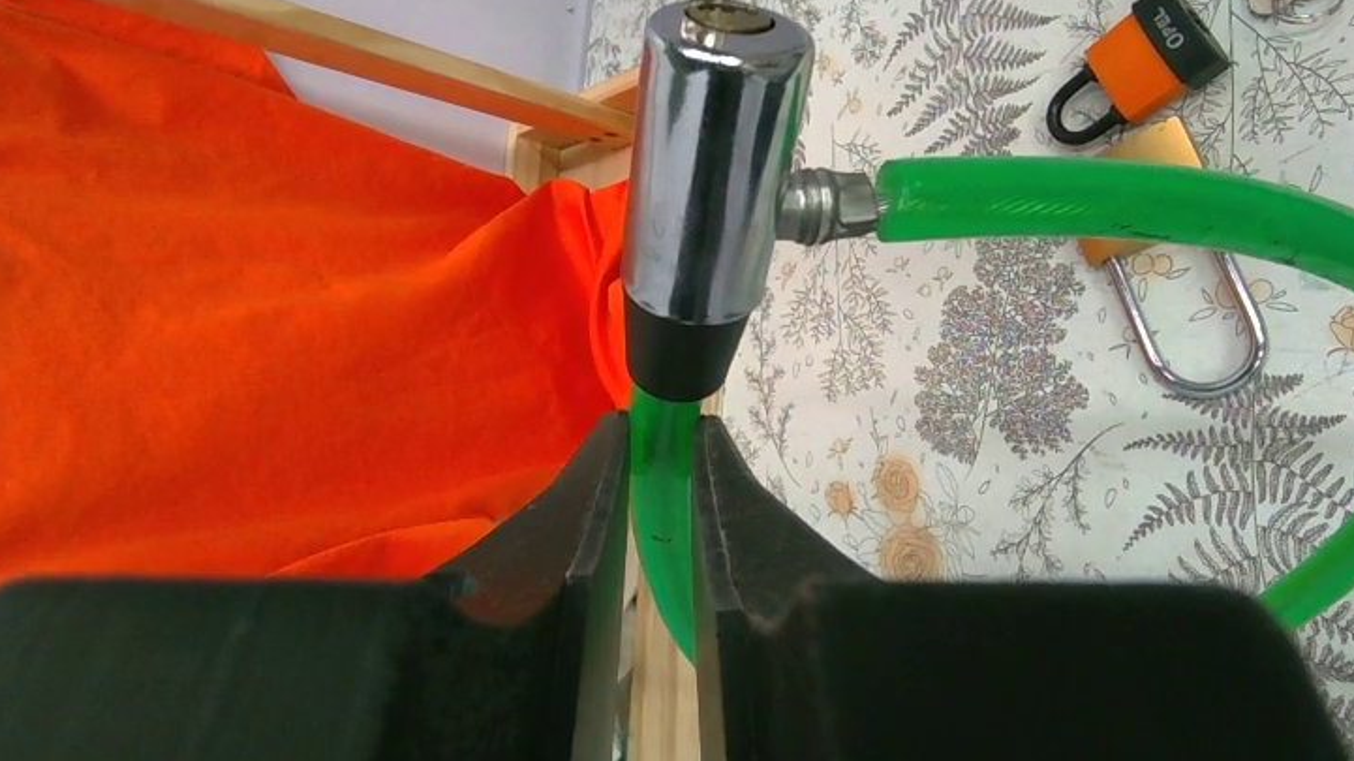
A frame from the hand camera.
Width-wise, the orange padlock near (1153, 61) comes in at 43 millimeters.
